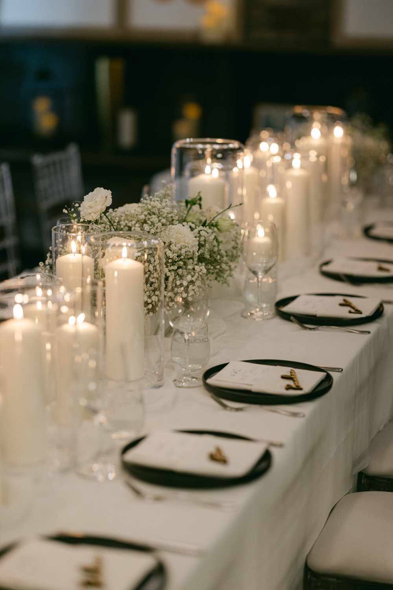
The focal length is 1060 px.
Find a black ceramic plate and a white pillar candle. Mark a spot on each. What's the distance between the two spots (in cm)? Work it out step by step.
Black ceramic plate: pixel (191, 477), depth ~ 169.5 cm
White pillar candle: pixel (124, 318), depth ~ 197.8 cm
Offset across the image ~ 27.8 cm
Depth offset = 197.8 - 169.5 = 28.3 cm
Straight-line distance = sqrt(offset across the image**2 + depth offset**2) = sqrt(27.8**2 + 28.3**2) = 39.7 cm
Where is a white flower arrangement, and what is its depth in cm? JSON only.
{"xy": [177, 234], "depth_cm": 225.3}
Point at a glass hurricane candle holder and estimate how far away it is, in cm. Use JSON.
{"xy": [131, 303], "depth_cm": 197.3}
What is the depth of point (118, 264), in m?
1.965
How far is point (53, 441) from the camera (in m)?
1.762
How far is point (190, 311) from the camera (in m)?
2.162
